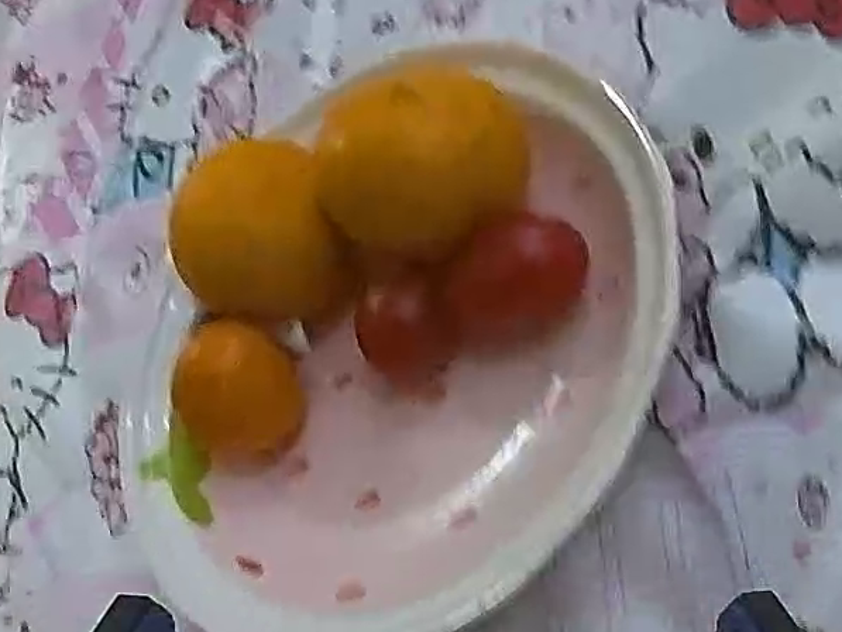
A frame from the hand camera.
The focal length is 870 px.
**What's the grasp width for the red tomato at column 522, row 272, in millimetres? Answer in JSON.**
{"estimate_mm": 41}

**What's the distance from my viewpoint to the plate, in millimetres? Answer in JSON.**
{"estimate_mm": 246}

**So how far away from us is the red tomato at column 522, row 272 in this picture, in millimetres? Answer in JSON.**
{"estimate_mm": 225}

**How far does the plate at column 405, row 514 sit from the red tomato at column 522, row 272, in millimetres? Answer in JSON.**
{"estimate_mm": 76}

